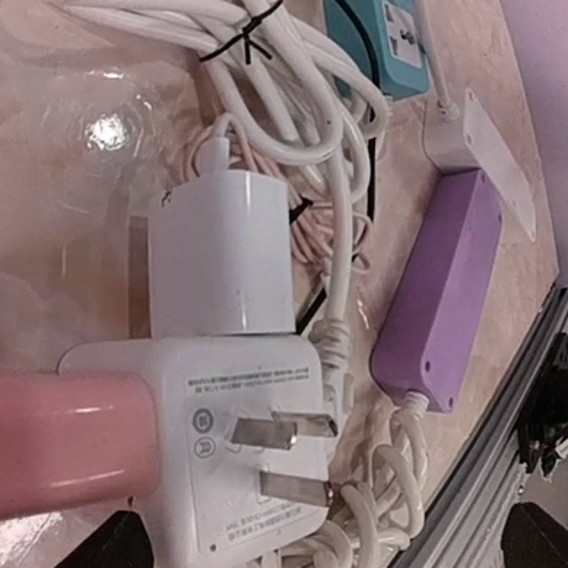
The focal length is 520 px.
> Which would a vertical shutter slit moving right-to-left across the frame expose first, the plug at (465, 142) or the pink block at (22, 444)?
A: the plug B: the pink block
A
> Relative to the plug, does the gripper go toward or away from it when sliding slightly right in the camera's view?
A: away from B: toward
B
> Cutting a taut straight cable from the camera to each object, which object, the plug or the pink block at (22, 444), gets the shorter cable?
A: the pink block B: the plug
A
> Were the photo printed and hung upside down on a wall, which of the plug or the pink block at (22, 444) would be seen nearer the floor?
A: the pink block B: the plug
B
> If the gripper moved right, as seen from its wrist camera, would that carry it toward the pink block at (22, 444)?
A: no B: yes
A
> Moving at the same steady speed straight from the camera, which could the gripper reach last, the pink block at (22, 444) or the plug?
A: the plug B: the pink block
A
